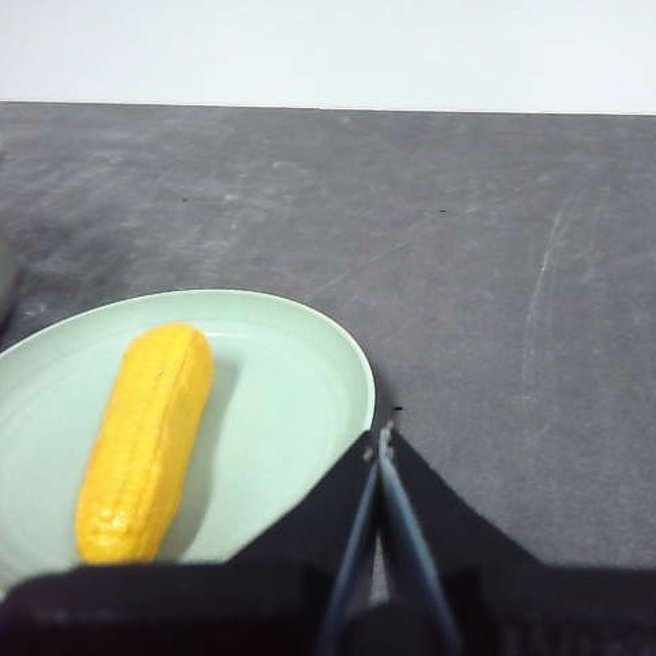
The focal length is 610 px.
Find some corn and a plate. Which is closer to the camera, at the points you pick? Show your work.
Corn: at (137, 470), depth: about 23.7 cm
Plate: at (291, 402), depth: about 31.4 cm
Depths: 23.7 < 31.4
Closer: corn
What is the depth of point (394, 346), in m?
0.36
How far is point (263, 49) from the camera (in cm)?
74.9
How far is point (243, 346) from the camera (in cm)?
35.3
